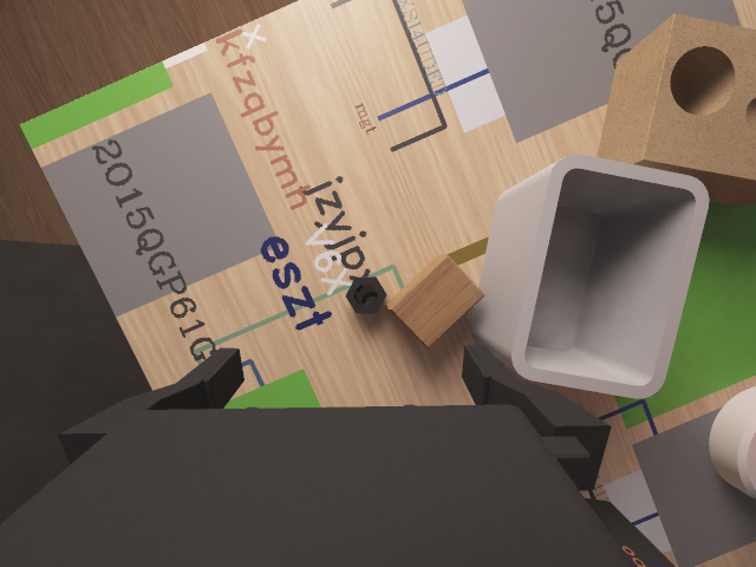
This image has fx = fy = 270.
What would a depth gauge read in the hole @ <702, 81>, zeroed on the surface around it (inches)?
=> 1.0
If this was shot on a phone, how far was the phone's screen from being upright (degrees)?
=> 86
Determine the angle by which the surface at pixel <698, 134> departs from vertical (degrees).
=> 90
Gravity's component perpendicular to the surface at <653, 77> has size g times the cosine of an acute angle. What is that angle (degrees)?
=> 89
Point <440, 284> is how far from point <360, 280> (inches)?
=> 2.2
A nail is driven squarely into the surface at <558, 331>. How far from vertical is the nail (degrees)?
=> 0
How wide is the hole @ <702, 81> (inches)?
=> 1.6
